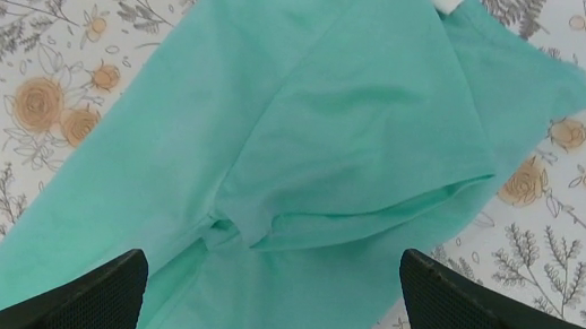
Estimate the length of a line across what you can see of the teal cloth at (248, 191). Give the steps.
True span ~ 22.2 cm
Edge pixels: (127, 90), (387, 308)
Span in pixels = sqrt((387 - 127)**2 + (308 - 90)**2) = 339 px
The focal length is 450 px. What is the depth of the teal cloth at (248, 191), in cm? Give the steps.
Distance = focal length * true span / span in pixels = 450 * 22.2 / 339 = 29.5 cm
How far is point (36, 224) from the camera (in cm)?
30.9
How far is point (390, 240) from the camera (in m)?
0.268
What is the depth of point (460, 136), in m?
0.262
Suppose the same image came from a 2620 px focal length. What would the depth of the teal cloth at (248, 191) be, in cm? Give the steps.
Distance = focal length * true span / span in pixels = 2620 * 22.2 / 339 = 171.6 cm
